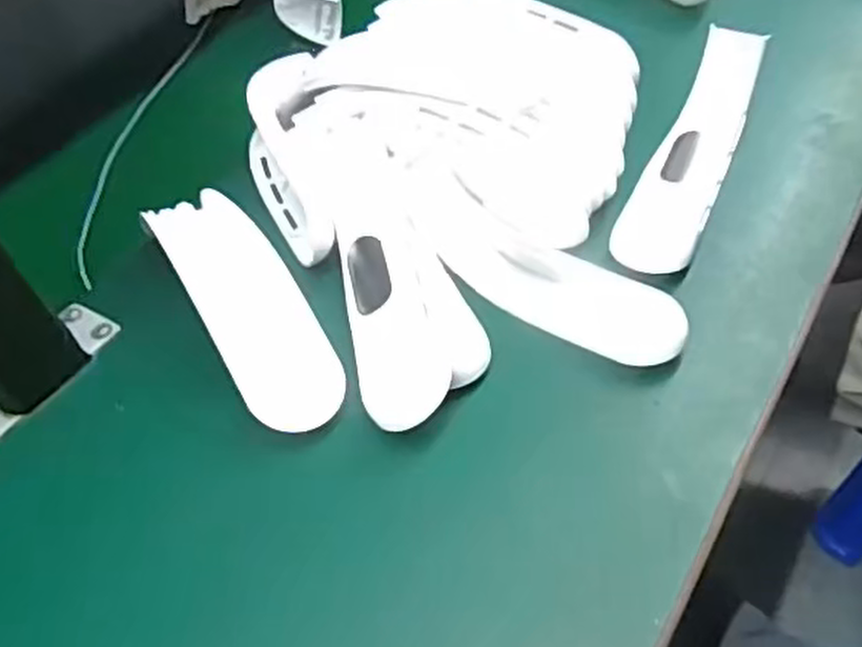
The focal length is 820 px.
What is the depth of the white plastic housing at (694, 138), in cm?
52.6
